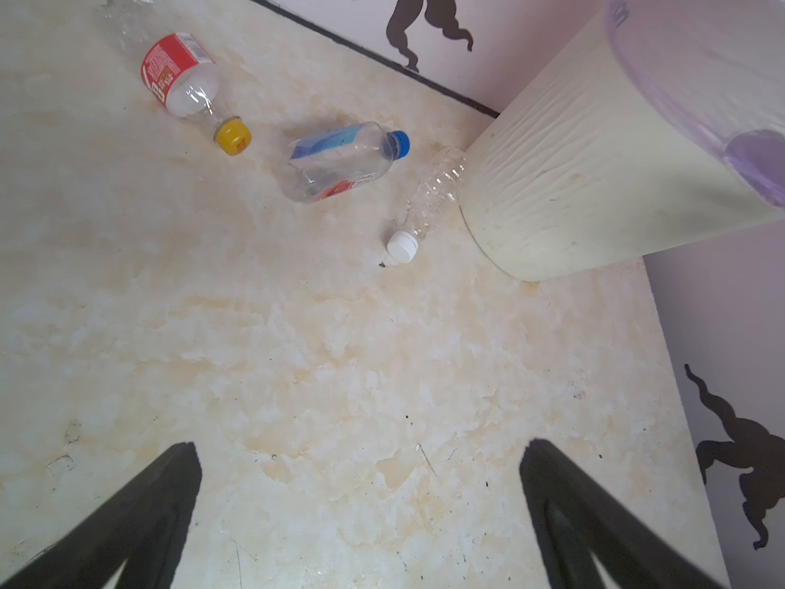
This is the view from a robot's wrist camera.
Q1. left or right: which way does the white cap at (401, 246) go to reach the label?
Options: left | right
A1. left

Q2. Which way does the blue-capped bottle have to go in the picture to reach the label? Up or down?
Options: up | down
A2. up

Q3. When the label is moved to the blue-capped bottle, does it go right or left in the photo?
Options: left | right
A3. right

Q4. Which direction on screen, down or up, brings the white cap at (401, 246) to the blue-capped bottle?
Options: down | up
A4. up

